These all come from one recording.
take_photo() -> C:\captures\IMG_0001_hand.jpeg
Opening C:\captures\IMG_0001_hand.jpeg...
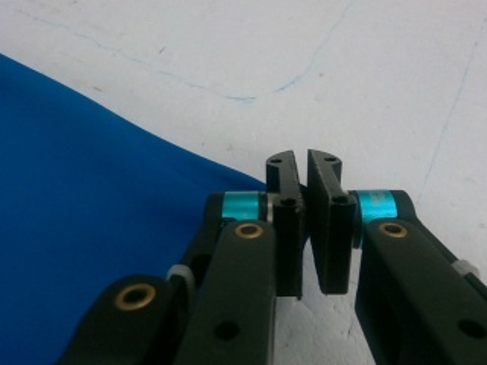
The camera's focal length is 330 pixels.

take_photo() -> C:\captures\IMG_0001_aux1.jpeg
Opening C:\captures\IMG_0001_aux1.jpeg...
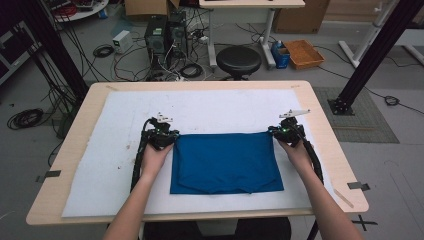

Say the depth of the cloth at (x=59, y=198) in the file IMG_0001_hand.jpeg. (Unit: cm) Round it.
14
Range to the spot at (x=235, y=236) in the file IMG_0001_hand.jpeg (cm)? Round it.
7
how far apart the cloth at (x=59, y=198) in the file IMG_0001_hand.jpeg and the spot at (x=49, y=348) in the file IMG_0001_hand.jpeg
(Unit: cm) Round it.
5
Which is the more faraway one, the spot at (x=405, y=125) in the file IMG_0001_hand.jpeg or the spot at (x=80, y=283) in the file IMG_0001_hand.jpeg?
spot at (x=405, y=125) in the file IMG_0001_hand.jpeg
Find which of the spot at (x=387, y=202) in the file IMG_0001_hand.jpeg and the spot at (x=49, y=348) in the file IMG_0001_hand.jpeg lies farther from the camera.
spot at (x=49, y=348) in the file IMG_0001_hand.jpeg
